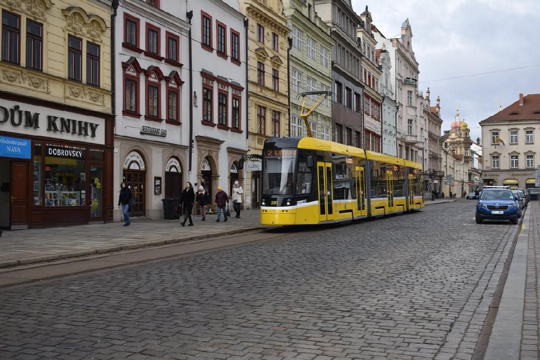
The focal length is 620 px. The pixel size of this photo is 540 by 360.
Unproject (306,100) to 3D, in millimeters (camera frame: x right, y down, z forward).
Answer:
(2943, -6320, 49094)

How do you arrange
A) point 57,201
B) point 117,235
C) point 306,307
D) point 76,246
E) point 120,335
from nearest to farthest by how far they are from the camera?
point 120,335 → point 306,307 → point 76,246 → point 117,235 → point 57,201

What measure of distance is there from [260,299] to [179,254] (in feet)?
21.3

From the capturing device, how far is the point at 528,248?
15.7m

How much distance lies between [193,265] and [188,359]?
6.83m

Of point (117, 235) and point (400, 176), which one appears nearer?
point (117, 235)

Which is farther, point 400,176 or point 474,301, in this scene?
point 400,176

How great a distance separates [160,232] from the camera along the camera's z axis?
20.6m

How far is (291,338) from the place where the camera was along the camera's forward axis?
6.38 m

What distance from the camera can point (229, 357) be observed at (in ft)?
18.6

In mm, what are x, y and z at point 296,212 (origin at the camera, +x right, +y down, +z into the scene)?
(930, 1169, 22016)

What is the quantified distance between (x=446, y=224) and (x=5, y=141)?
17994 mm

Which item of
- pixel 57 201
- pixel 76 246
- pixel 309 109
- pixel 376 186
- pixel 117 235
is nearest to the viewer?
pixel 76 246

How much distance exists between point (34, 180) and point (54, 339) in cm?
1714

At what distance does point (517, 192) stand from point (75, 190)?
2805 centimetres

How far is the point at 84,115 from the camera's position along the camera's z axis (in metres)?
24.5

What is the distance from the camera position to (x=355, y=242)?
17422 mm

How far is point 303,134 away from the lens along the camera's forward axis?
1874 inches

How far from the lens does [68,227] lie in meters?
23.3

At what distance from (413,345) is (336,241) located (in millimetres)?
11863

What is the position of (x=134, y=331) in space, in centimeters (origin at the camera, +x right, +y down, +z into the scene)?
(-148, 164, 668)

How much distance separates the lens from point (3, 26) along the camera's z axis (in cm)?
2098

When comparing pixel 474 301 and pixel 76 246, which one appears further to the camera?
pixel 76 246
